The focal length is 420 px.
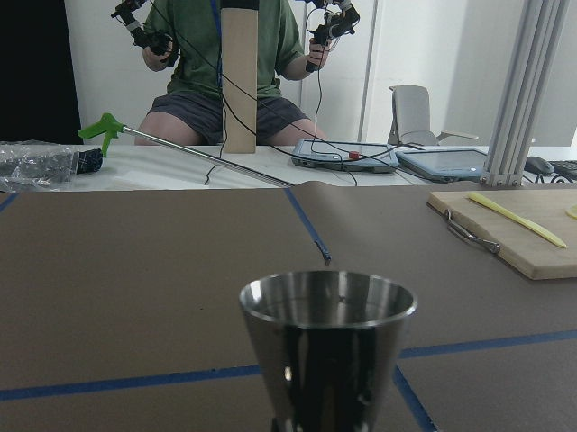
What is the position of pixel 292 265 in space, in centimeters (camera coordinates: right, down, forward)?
(0.4, 5.1, 46.1)

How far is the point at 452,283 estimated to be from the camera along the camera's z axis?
1.460 feet

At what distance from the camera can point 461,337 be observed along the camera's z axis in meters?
0.362

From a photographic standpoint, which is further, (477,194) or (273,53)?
(273,53)

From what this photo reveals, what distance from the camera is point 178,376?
0.305 meters

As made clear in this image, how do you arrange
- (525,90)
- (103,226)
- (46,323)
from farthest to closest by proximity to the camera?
(525,90) → (103,226) → (46,323)

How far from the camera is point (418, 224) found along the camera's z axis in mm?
584

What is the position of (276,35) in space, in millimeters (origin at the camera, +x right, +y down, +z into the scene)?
(-48, -695, 1590)

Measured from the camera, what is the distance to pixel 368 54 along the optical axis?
2.574m

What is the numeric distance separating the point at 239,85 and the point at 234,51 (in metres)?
0.091

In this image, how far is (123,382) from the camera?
0.297 m

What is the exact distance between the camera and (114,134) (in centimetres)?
113.4

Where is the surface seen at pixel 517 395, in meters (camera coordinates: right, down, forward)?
(0.166, 0.129, 0.304)

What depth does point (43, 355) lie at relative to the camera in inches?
12.51

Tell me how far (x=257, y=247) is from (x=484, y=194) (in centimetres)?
38.5

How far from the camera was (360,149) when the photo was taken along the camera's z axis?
1250 mm

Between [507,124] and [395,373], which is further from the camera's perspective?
[507,124]

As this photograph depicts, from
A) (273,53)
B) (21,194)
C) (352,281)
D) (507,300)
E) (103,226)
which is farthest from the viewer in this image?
(273,53)

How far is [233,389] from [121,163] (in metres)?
0.956

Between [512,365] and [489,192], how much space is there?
15.68 inches

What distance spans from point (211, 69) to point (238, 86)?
38.6 centimetres

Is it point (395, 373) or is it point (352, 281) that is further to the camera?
point (395, 373)

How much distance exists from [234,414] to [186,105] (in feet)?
4.342
